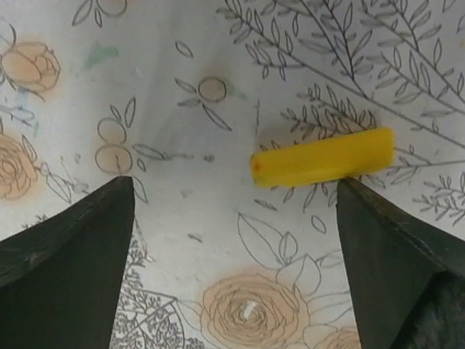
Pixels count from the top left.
Q1. If you want to line up with the yellow cap, is it a left or a right move?
A1. right

Q2. Could you estimate how far the yellow cap is from the camera? (Unit: cm) Leave out the unit.
A2. 14.0

